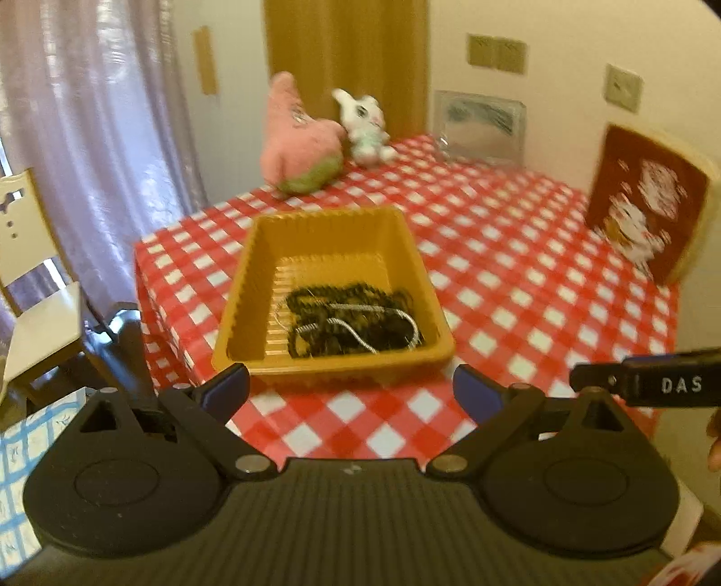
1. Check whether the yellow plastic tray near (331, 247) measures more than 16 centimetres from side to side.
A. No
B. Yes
B
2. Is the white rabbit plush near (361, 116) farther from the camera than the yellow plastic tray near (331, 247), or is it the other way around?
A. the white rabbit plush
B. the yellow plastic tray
A
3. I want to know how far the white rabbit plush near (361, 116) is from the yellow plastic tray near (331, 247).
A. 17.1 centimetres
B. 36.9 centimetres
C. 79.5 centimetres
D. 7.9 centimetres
B
